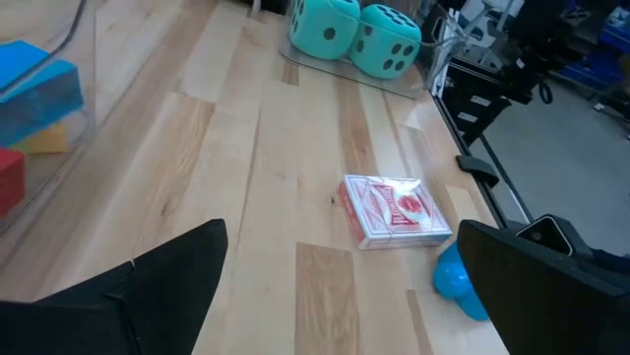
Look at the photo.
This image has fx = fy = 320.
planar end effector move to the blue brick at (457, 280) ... 9.8 cm to the right; 10.1 cm down.
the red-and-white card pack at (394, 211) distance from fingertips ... 17.9 cm.
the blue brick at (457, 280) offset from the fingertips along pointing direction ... 10.9 cm.
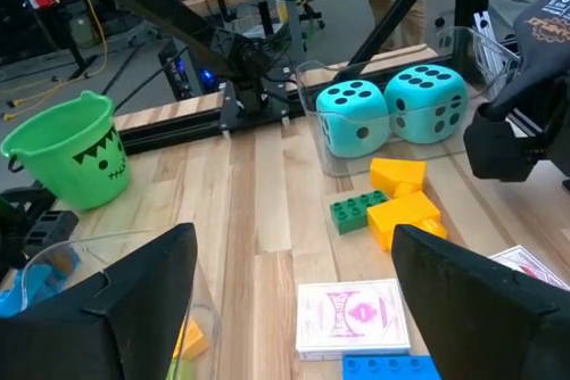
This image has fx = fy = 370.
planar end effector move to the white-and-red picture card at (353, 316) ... 6.6 cm to the right; 16.7 cm down.
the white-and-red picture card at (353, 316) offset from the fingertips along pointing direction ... 16.4 cm.
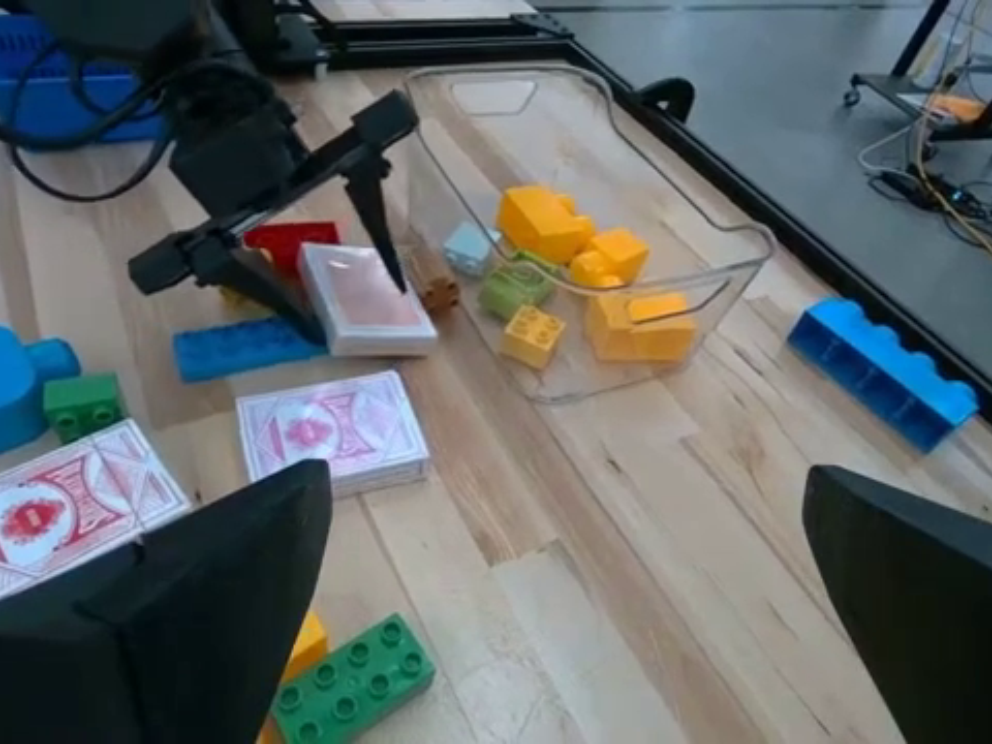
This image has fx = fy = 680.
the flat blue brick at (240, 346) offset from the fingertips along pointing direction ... 28.7 cm.
